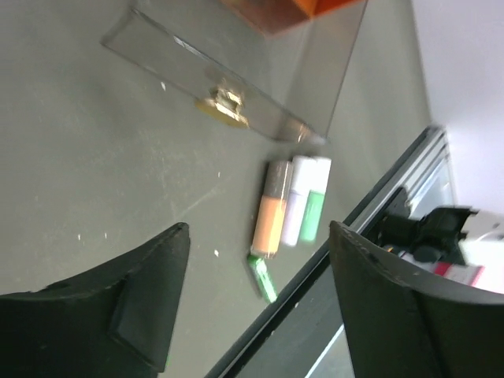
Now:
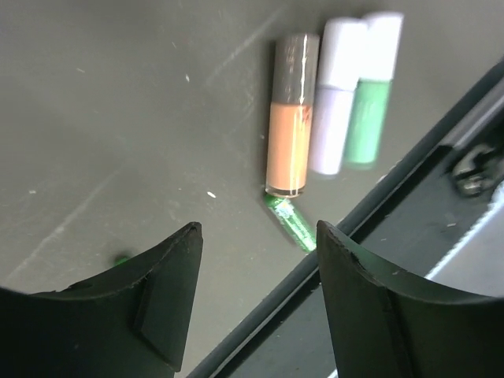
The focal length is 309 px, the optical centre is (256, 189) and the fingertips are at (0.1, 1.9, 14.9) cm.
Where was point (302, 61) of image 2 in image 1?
[285, 175]
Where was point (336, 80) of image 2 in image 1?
[298, 189]
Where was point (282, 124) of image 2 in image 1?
[269, 209]
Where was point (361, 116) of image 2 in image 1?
[309, 211]
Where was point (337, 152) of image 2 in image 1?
[296, 231]
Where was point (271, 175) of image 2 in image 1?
[257, 242]
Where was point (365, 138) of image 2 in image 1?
[310, 225]
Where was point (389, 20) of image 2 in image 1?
[325, 161]
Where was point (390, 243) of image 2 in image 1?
[317, 302]
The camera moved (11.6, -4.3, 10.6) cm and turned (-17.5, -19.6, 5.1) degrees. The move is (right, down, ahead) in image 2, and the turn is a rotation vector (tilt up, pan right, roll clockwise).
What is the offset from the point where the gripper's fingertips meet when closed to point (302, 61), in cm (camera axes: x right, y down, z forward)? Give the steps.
In image 1: (285, 175)
Lens distortion: small
Corrected for the turn = (285, 175) rotated by (17.5, 19.6, -5.1) degrees = (400, 60)
Shift in x = 400 - 302 = 98 px
Pixels from centre = 400 - 256 = 144 px
Depth = (focal length * move right - pixels from centre * move ahead) / shift = (309 * 11.6 - 144 * 10.6) / 98 = (3584.4 - 1526.4) / 98 = 2058 / 98 = 21.0 cm
Right of the camera = (x - centre x) * depth / focal length = (302 - 256) * 21.0 / 309 = 3.1 cm
Down from the camera = (y - centre y) * depth / focal length = (61 - 189) * 21.0 / 309 = -8.7 cm
Offset = (right, down, depth) - fingertips = (3.1, -8.7, 21.0) - (0.1, 1.9, 14.9) = (3.0, -10.6, 6.1) cm
Between the fingers? no
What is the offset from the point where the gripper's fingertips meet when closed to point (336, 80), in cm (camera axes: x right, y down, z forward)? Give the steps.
In image 1: (298, 189)
Lens distortion: small
Corrected for the turn = (298, 189) rotated by (17.5, 19.6, -5.1) degrees = (417, 75)
Shift in x = 417 - 336 = 81 px
Pixels from centre = 417 - 256 = 161 px
Depth = (focal length * move right - pixels from centre * move ahead) / shift = (309 * 11.6 - 161 * 10.6) / 81 = (3584.4 - 1706.6) / 81 = 1877.8 / 81 = 23.2 cm
Right of the camera = (x - centre x) * depth / focal length = (336 - 256) * 23.2 / 309 = 6.0 cm
Down from the camera = (y - centre y) * depth / focal length = (80 - 189) * 23.2 / 309 = -8.2 cm
Offset = (right, down, depth) - fingertips = (6.0, -8.2, 23.2) - (0.1, 1.9, 14.9) = (5.9, -10.1, 8.3) cm
Between the fingers? no
